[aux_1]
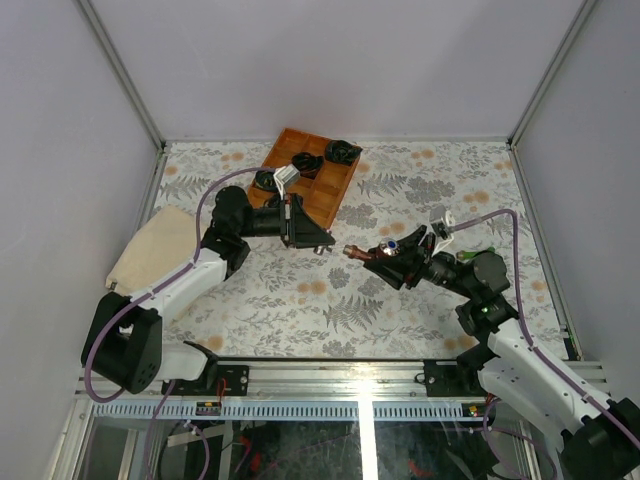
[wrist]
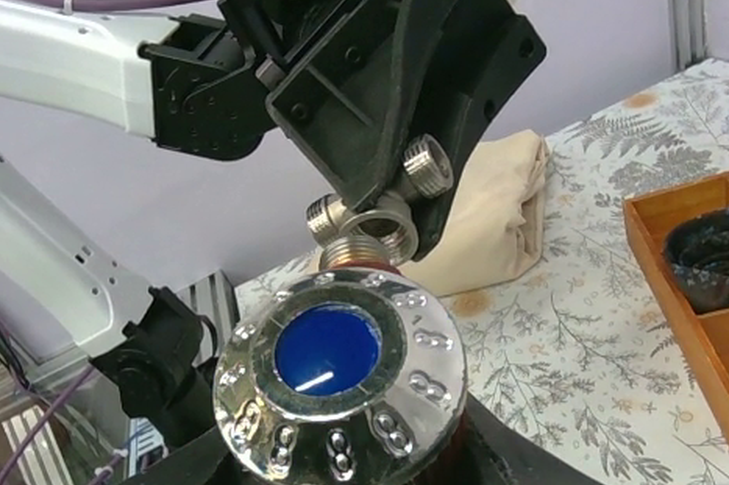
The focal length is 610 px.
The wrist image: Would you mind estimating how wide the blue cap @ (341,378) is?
1.5 cm
